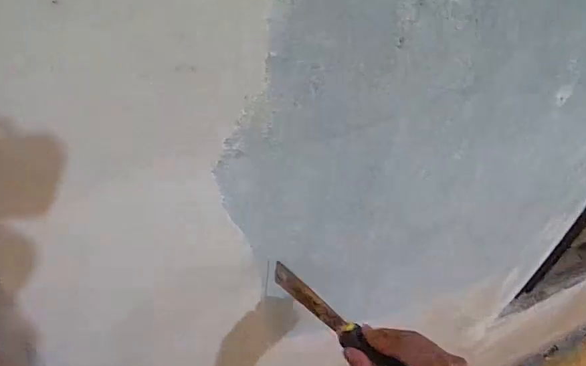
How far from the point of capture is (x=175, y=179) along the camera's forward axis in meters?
0.28

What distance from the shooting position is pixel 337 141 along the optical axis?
31.0cm

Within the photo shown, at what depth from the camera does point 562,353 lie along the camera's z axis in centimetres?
158.4

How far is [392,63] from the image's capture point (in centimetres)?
27.6

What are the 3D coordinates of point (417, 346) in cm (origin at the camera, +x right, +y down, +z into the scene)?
(10.4, 12.5, 30.2)

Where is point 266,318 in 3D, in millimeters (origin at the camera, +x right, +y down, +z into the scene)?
(-30, 165, 484)

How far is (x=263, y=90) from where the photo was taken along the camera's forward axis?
0.844ft

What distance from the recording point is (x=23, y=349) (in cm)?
37.9

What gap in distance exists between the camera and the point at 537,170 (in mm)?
440

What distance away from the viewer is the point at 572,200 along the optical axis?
53.4cm

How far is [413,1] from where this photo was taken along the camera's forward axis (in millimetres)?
245
